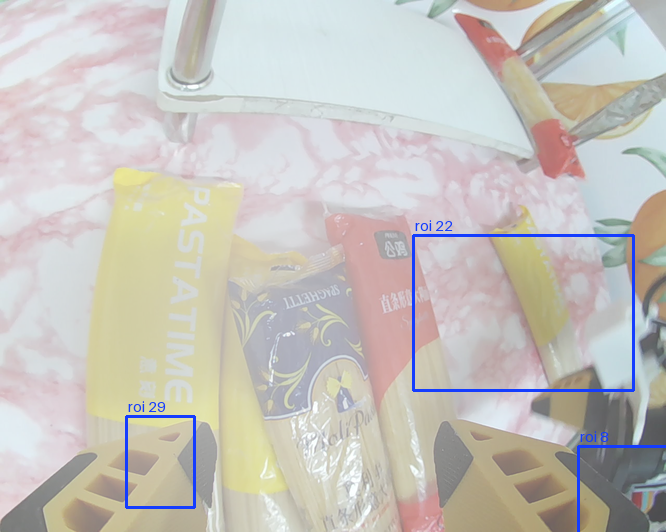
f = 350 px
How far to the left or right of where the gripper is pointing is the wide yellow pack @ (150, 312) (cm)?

Left: 8.4 cm.

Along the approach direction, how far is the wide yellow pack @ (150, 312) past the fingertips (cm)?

8.6 cm.

